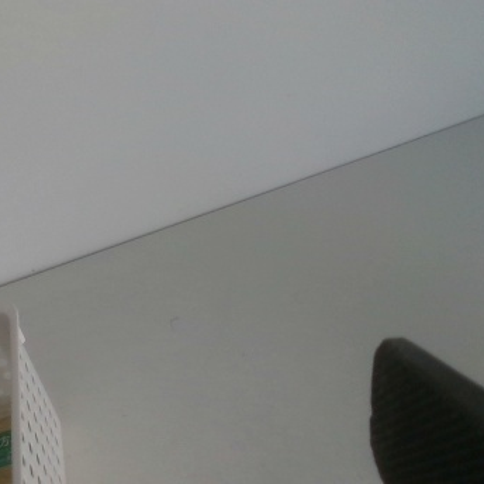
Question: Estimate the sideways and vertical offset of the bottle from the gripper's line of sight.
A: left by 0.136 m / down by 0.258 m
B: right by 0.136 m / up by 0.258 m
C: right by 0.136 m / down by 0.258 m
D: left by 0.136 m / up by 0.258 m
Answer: A

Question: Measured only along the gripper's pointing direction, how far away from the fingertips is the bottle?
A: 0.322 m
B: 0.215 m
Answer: A

